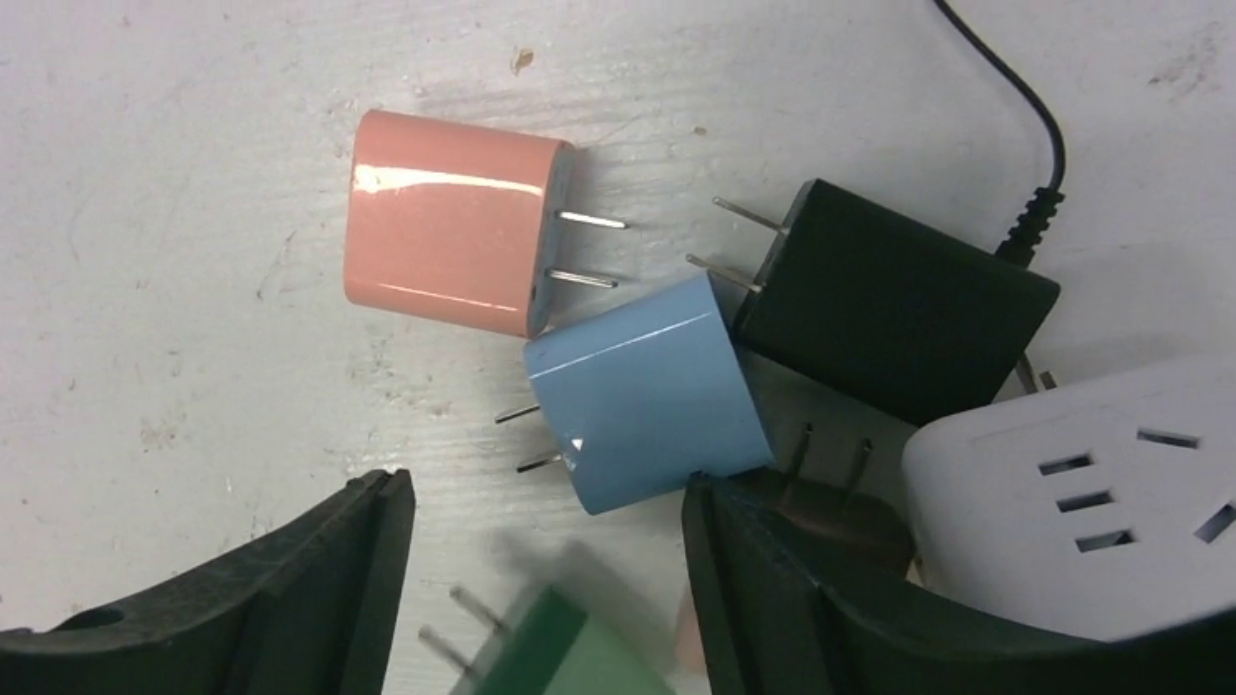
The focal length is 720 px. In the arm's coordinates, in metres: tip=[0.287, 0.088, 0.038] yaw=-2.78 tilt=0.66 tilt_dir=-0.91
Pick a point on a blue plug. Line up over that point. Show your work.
Blue plug: pixel (641, 390)
Where the gripper would land: (554, 472)
Offset right in the picture ≈ 0.018 m
Offset up in the picture ≈ 0.019 m
Picture right, in the arm's axes = (cos(yaw), sin(yaw)) = (cos(-2.78), sin(-2.78)) = (-0.935, -0.354)
Picture up, in the arm's axes = (-sin(yaw), cos(yaw)) = (0.354, -0.935)
Move = offset right × picture right + offset up × picture up = 0.018 × (-0.935, -0.354) + 0.019 × (0.354, -0.935) = (-0.010, -0.024) m
New position = tip + move = (0.287, 0.088) + (-0.010, -0.024) = (0.277, 0.064) m
Length of the move = √((-0.010)² + (-0.024)²) = 0.026 m
Lined up before the move (within 0.02 m)? 0.026 ≥ 0.02, so no
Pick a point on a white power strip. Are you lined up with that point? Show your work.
White power strip: pixel (1090, 485)
Where the gripper would land: (554, 472)
Offset right in the picture ≈ 0.094 m
Offset up in the picture ≈ 0.013 m
Picture right, in the arm's axes = (cos(yaw), sin(yaw)) = (cos(-2.78), sin(-2.78)) = (-0.935, -0.354)
Picture up, in the arm's axes = (-sin(yaw), cos(yaw)) = (0.354, -0.935)
Move = offset right × picture right + offset up × picture up = 0.094 × (-0.935, -0.354) + 0.013 × (0.354, -0.935) = (-0.083, -0.045) m
New position = tip + move = (0.287, 0.088) + (-0.083, -0.045) = (0.204, 0.043) m
Length of the move = √((-0.083)² + (-0.045)²) = 0.094 m
Lined up (within 0.02 m)? 0.094 ≥ 0.02, so no
